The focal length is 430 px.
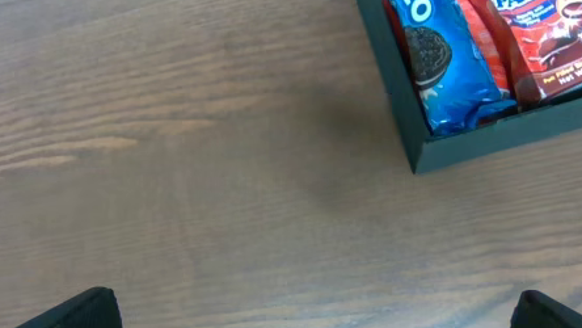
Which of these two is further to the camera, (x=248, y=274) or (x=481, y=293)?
(x=248, y=274)

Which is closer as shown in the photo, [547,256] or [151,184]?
[547,256]

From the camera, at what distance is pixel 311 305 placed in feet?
1.050

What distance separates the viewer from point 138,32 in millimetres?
417

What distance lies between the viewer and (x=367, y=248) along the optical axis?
0.322 metres

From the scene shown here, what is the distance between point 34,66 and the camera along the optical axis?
431mm

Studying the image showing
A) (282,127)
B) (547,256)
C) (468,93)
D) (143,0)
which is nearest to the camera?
(468,93)

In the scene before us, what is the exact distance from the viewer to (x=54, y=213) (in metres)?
0.383

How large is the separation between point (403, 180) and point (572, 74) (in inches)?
5.28

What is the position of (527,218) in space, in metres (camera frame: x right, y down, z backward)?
(0.174, 0.040, -0.304)

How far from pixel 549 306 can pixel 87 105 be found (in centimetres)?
41.4

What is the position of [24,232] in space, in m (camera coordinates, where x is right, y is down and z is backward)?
(-0.234, 0.061, -0.384)

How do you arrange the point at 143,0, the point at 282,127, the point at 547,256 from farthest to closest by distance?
the point at 143,0
the point at 282,127
the point at 547,256

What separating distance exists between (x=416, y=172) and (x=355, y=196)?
5.0cm

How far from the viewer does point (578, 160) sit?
0.307 metres

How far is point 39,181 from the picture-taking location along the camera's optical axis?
39.5 cm

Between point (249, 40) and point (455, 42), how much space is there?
201mm

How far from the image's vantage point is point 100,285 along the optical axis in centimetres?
35.7

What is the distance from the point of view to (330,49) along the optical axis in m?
0.371

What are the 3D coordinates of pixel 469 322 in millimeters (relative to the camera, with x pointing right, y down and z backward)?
(127, 112, -295)

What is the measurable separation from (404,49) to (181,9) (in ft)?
0.757

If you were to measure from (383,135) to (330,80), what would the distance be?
0.067m

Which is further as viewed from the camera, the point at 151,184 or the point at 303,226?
the point at 151,184
